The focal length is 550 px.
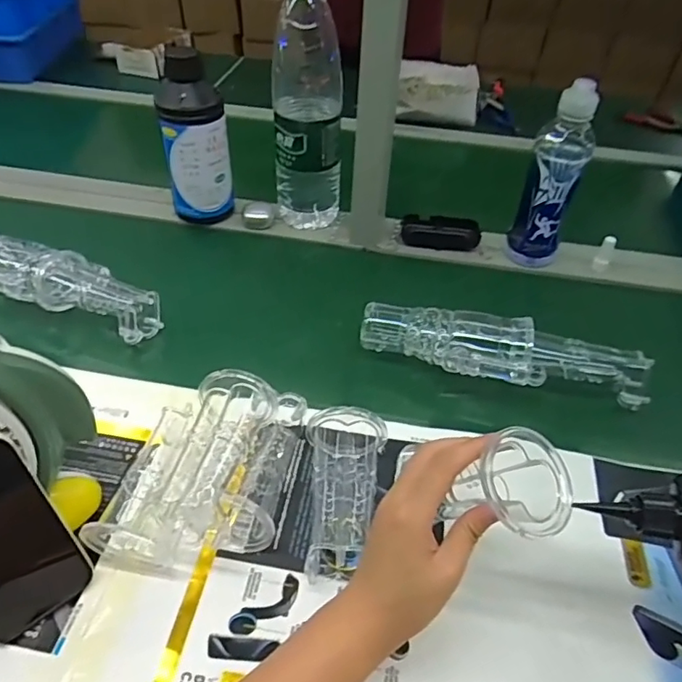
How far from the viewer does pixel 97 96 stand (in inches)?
47.33

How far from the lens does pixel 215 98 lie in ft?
2.29

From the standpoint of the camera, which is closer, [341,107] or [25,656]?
[25,656]

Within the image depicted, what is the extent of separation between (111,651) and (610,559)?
400 millimetres

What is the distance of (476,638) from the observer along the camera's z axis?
0.41 m

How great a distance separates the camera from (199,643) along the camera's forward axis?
40.3 cm

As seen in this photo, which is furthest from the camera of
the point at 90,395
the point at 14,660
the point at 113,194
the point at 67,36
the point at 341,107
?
the point at 67,36

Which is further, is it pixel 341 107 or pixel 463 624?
pixel 341 107

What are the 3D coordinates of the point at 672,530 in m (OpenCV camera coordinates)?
(0.201, 0.114, 0.332)

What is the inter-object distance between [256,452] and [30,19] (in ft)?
3.69

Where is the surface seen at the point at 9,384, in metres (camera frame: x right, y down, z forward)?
(-0.225, 0.029, 0.373)

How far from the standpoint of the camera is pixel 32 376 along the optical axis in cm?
38.6

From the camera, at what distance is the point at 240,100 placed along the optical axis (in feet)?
4.00

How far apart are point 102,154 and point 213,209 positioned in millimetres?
750

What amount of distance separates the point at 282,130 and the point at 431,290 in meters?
0.30

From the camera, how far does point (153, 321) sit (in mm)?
643

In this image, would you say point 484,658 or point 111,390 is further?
point 111,390

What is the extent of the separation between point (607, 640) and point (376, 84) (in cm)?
58.8

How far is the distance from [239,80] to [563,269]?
817 mm

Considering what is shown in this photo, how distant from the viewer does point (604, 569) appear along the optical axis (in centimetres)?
45.5

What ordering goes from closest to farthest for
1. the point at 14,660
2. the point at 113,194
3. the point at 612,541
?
the point at 14,660 < the point at 612,541 < the point at 113,194

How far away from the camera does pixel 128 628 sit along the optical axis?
1.346 feet

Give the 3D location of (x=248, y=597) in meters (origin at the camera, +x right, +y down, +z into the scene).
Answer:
(-0.072, 0.200, 0.428)
